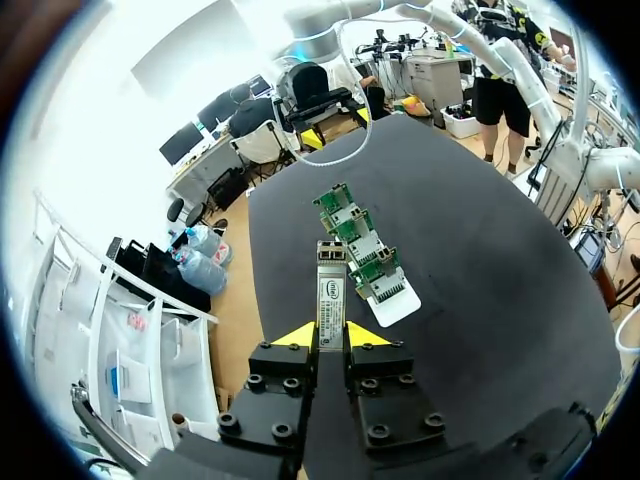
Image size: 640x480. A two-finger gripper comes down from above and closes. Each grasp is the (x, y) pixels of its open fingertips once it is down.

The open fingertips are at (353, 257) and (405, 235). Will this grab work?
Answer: No

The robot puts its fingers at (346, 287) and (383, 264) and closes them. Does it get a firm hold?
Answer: No

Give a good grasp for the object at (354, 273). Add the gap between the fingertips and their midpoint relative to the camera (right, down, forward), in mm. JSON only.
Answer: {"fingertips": [[348, 281], [402, 257]], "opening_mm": 74, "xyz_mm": [56, 31, 254]}

